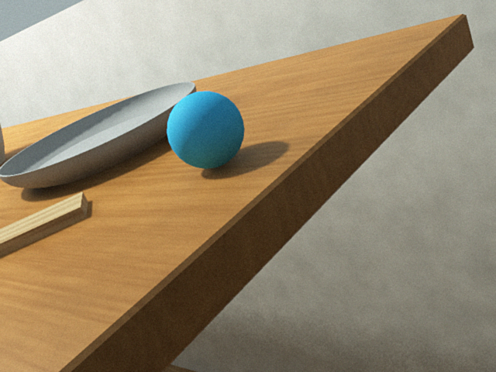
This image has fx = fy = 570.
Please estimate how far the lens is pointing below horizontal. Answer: About 20°
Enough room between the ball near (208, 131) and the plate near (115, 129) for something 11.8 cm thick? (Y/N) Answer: N
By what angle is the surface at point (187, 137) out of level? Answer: About 77°
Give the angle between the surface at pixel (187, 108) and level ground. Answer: About 36°
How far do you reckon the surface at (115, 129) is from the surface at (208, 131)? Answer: About 24.6 cm
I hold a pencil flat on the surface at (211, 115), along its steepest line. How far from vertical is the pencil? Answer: About 28°
